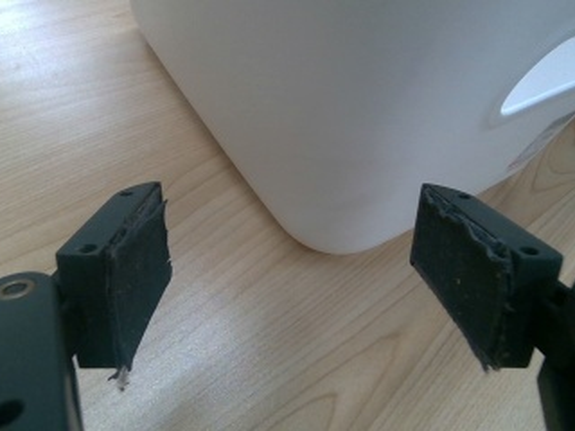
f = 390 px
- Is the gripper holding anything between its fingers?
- No, nothing is held.
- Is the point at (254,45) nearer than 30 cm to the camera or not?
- Yes
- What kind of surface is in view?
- A light wood-grain surface
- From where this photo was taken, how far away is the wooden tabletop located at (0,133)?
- ~19.8 cm
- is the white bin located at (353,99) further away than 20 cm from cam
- No
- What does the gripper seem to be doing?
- It seems to be positioned with open fingers near the corner of a white container.
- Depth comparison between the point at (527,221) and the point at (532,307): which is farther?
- The point at (527,221)
